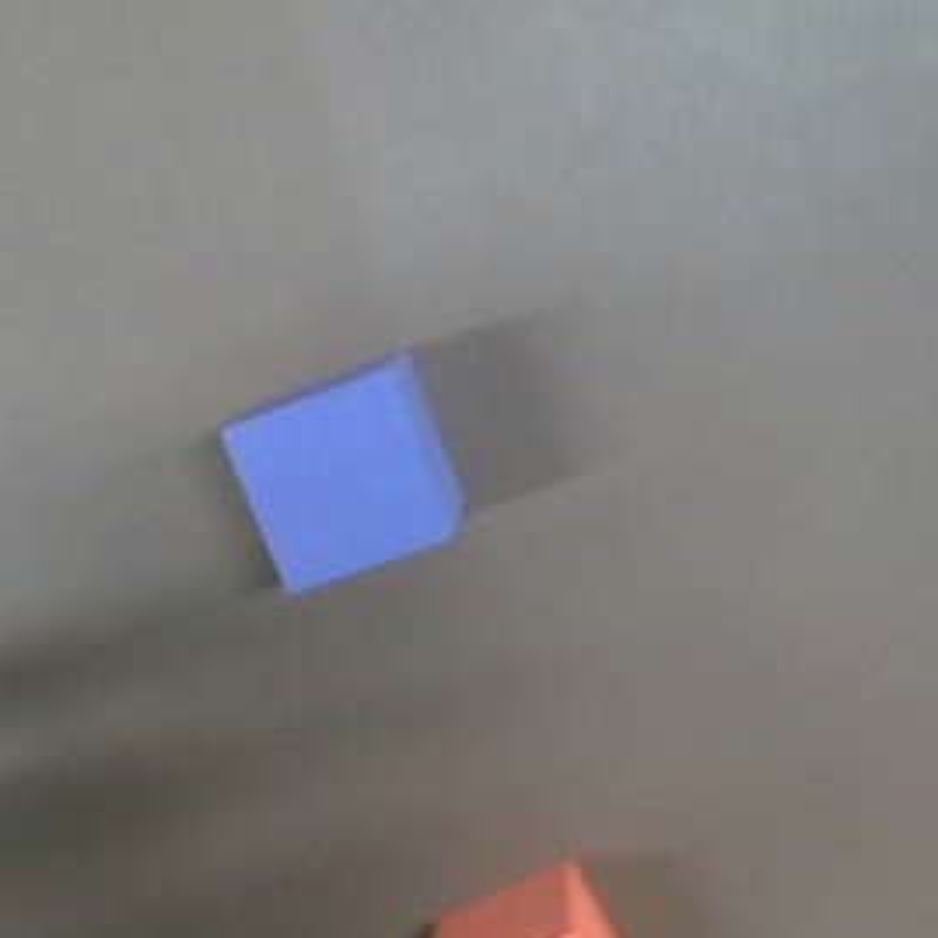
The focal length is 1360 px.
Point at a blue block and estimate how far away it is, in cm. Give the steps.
Pixel: (344, 467)
Opposite edges: (311, 386), (380, 562)
Size in the image = sqrt((380 - 311)^2 + (562 - 386)^2) = 189 px
Actual size: about 6.2 cm
Distance from the camera = focal length * actual size / size in the image = 1360 * 6.2 / 189 = 44.6 cm
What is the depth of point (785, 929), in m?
0.551
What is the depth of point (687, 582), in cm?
50.8
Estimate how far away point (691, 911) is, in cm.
55.1
